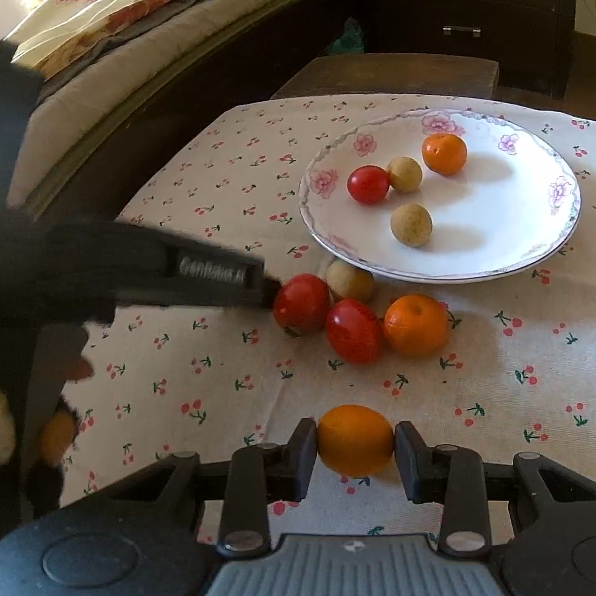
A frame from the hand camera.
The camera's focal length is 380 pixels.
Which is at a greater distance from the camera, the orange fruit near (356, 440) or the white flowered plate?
the white flowered plate

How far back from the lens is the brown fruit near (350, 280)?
20.5 centimeters

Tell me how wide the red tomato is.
2.9 centimeters

